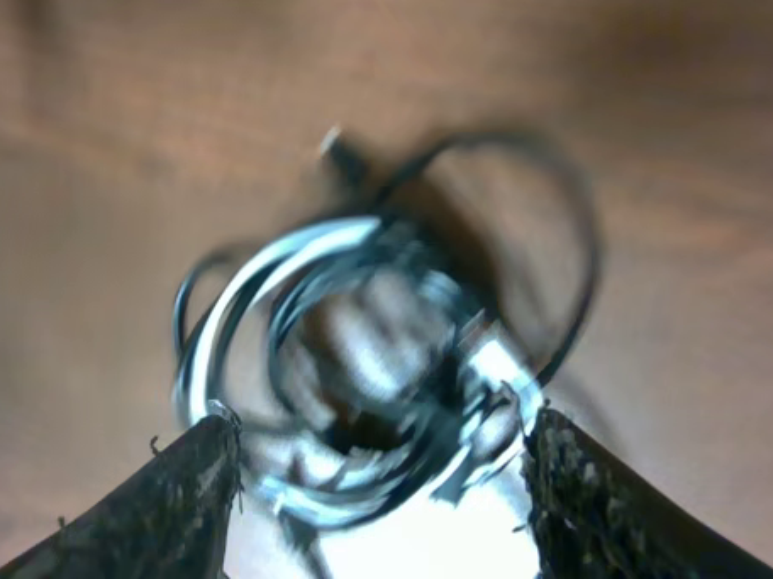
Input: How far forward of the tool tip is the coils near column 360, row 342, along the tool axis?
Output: About 12.3 cm along the axis.
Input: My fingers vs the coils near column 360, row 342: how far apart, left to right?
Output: Roughly 0.5 cm left.
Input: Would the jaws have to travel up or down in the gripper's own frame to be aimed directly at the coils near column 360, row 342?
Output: Go down.
